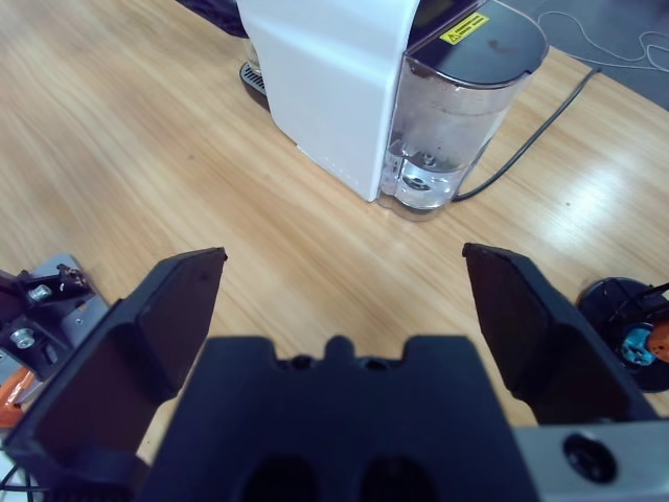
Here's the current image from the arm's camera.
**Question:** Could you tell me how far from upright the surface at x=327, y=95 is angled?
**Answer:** about 0°

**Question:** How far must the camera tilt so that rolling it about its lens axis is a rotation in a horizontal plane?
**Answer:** about 26°

